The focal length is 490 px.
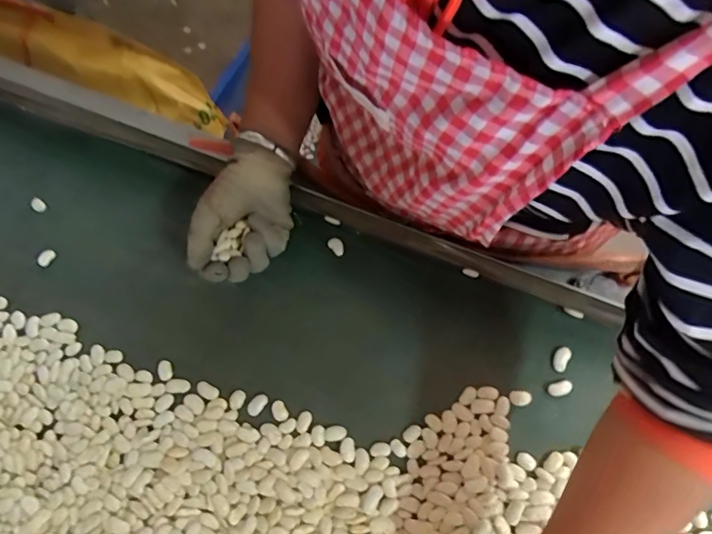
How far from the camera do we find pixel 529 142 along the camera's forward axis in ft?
0.813

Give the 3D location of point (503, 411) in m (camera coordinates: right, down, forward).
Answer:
(0.143, 0.139, 0.464)

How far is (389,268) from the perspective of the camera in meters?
0.541

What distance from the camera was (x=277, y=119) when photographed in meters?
0.450

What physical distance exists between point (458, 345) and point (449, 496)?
0.153 metres

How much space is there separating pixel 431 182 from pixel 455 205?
0.87 inches

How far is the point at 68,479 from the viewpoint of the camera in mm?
459

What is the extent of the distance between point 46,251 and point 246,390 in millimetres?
273

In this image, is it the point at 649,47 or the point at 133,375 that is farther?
the point at 133,375

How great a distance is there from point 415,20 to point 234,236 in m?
0.284

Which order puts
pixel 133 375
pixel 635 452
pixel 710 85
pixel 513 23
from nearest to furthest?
pixel 710 85 → pixel 513 23 → pixel 635 452 → pixel 133 375

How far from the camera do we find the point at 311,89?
0.471 meters

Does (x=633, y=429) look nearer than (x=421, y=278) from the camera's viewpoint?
Yes

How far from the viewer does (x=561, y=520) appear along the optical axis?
0.335 metres

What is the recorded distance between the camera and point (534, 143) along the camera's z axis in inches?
9.75

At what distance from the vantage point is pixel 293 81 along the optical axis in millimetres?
458

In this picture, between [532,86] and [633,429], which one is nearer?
[532,86]

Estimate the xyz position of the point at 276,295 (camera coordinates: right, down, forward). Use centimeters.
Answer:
(-8.1, 2.9, 50.3)

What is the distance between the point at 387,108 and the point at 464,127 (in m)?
0.062

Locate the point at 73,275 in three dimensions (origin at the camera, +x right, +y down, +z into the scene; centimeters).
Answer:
(-31.1, 1.0, 54.7)

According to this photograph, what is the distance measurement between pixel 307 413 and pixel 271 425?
1.40 inches

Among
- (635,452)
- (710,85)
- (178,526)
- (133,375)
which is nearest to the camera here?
(710,85)

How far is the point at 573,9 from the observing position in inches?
8.05
